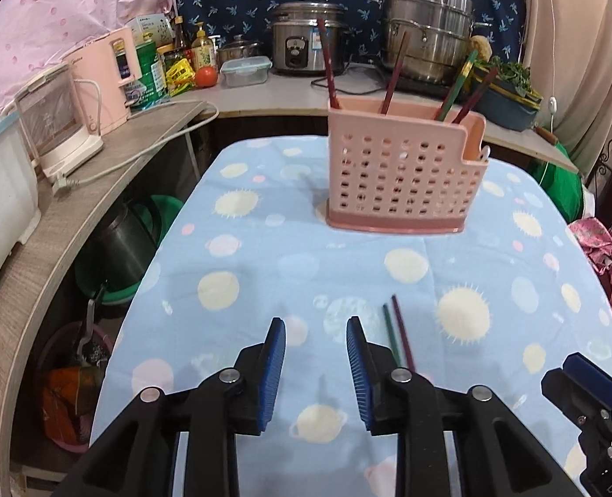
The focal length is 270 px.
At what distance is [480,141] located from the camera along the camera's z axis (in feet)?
0.842

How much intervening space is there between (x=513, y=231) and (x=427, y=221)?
15.9 cm

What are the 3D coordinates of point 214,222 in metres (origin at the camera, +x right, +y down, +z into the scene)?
(-0.121, -0.035, 0.340)

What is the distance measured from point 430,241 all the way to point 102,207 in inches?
16.79

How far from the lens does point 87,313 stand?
37.8 cm

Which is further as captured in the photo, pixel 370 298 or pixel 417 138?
pixel 370 298

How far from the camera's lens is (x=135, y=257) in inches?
20.17

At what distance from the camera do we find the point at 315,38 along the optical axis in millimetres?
620

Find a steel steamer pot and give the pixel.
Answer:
[428, 26]

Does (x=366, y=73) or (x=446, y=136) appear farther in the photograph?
(x=366, y=73)

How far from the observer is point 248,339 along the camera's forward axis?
0.762 feet

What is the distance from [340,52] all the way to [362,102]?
644 millimetres

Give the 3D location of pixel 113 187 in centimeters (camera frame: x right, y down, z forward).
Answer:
(-27.0, -8.6, 30.1)

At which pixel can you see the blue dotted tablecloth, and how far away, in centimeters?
[270,241], 31.3 centimeters

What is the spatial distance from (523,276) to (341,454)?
0.293m

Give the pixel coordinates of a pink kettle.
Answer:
(103, 83)

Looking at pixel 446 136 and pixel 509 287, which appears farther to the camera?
pixel 509 287

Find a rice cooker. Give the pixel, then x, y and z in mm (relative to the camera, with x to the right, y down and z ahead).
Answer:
(301, 34), at (-20, -627, 611)

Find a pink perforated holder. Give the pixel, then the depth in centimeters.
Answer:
(402, 179), 26.6 centimeters

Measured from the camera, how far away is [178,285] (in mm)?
273

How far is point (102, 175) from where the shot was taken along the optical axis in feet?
1.064

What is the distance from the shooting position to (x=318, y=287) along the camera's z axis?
26.9 centimetres
